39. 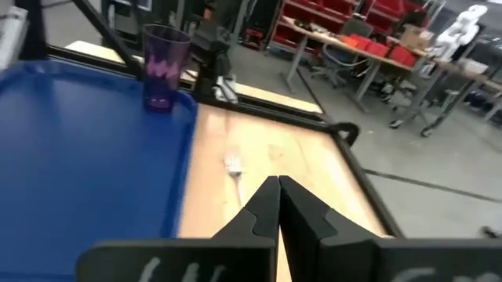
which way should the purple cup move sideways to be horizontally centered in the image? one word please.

right

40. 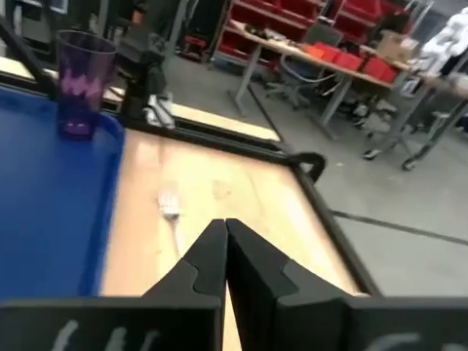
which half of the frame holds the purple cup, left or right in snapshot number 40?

left

